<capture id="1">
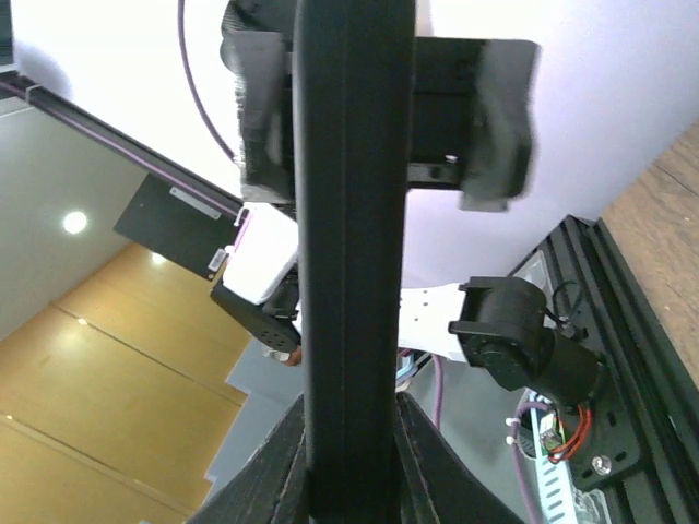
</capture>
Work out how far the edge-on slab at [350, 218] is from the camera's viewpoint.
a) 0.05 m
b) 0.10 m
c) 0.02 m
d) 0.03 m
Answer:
a)
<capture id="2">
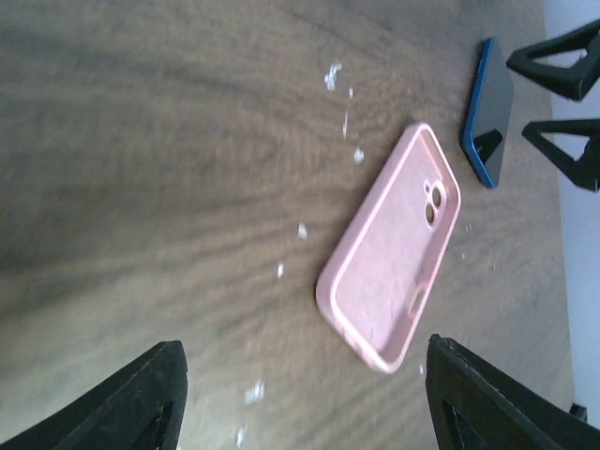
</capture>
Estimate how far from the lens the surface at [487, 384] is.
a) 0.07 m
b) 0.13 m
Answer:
a)
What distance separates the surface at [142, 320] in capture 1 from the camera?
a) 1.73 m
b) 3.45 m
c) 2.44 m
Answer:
b)
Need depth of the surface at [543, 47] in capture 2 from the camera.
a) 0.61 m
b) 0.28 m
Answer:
b)
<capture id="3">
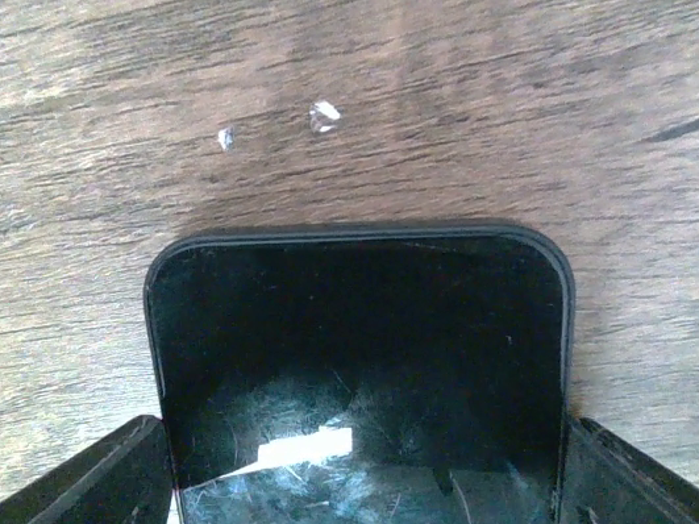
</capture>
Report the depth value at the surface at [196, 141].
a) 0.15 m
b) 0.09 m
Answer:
b)
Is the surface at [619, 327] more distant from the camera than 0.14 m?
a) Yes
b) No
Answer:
b)
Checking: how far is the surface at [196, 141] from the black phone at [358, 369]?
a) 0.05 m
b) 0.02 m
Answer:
a)
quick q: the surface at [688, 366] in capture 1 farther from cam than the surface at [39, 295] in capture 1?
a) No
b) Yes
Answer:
a)
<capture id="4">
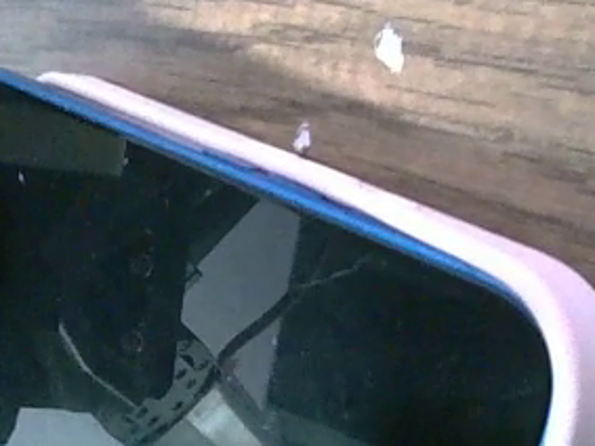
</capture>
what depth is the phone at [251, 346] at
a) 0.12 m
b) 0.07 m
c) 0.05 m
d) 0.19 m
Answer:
a)
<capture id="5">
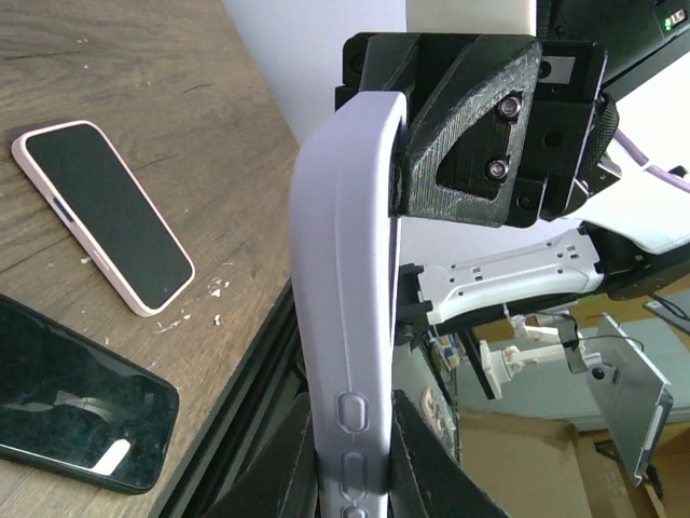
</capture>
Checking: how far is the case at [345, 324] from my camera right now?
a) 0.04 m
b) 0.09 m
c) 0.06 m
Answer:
c)
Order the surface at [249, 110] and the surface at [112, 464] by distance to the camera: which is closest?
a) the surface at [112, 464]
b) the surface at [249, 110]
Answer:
a)
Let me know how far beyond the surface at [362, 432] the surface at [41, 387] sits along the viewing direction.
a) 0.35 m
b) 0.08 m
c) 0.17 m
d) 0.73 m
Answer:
c)
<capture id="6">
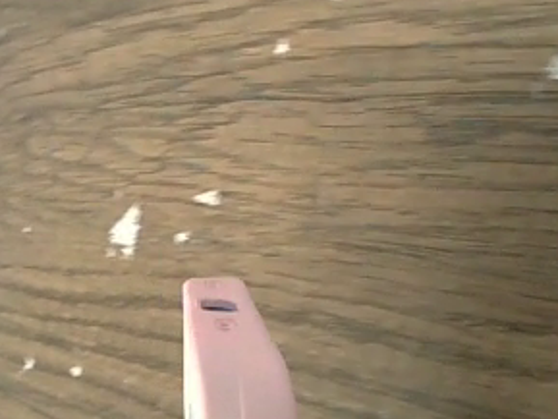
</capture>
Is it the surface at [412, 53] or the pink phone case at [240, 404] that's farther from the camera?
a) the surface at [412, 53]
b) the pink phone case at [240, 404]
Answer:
a)
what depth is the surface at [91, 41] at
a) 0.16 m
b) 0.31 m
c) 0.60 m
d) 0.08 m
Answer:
b)
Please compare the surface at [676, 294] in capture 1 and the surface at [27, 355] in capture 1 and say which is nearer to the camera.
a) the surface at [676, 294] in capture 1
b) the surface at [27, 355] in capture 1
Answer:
a)
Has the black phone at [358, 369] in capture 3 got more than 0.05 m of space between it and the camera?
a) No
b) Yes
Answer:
b)
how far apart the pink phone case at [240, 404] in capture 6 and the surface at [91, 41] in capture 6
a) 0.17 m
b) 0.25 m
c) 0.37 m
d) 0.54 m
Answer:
b)
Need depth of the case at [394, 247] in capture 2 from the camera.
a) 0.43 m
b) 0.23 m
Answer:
b)
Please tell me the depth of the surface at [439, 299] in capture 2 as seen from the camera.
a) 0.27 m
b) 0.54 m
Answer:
a)
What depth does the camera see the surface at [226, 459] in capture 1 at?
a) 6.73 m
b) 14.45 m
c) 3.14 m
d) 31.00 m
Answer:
c)
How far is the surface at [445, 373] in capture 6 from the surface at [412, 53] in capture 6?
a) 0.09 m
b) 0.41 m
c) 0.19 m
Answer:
a)
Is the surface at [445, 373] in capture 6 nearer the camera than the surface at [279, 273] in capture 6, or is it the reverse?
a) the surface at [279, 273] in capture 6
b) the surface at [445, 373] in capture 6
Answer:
b)
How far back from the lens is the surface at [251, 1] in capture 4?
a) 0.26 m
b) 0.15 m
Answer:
b)
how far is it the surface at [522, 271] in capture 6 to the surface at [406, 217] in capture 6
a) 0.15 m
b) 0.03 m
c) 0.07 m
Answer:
b)
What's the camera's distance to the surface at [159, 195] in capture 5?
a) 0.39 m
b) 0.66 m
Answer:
a)
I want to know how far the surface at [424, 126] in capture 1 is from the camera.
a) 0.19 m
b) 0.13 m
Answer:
a)
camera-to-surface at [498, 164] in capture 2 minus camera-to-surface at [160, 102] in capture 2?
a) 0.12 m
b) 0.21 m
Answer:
b)
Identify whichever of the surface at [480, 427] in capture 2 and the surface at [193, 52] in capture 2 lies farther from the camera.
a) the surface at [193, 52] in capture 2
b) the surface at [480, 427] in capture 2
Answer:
a)
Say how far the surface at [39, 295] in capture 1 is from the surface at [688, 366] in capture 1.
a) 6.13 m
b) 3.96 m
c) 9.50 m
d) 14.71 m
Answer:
b)
